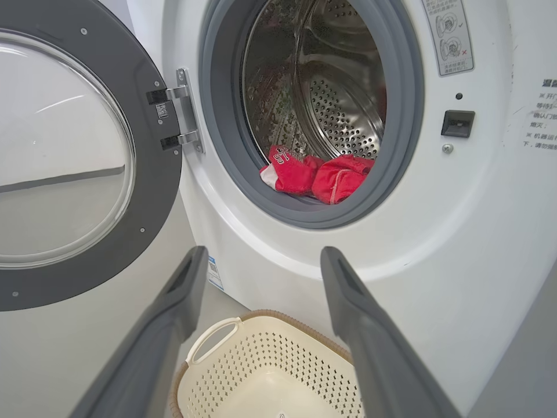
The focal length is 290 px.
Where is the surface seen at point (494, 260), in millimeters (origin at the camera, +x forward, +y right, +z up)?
(258, 186, -44)

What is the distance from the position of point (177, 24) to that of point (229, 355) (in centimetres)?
52.6

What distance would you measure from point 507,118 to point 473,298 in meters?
0.169

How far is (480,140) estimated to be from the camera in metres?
0.240

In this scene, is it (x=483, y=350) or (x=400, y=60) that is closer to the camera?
(x=400, y=60)

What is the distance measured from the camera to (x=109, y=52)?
0.369 meters

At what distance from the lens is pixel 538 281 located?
0.795 feet

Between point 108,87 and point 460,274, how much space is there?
0.490 meters

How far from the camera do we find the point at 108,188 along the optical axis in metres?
0.435

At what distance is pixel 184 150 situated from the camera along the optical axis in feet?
1.673

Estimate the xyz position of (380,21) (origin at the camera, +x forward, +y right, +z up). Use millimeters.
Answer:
(245, 87, 159)

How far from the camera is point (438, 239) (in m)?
0.288

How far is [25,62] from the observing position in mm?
319

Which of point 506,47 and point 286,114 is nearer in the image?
point 506,47

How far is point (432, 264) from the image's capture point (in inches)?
11.73

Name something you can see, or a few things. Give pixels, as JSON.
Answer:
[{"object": "washing machine door", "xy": [9, 151]}]

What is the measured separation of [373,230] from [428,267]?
7.1 cm

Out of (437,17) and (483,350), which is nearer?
(437,17)
